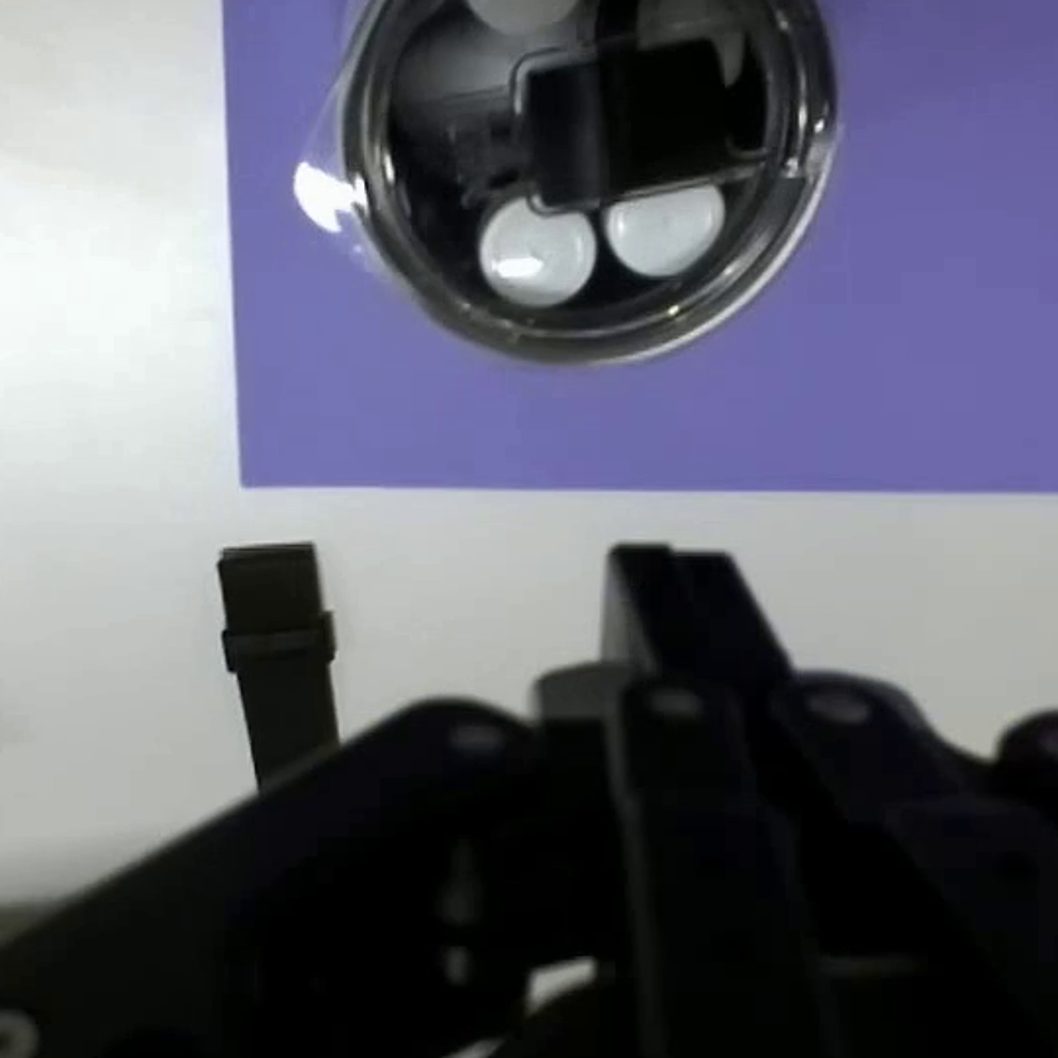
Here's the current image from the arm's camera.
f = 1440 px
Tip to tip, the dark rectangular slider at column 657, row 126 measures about 4 cm.
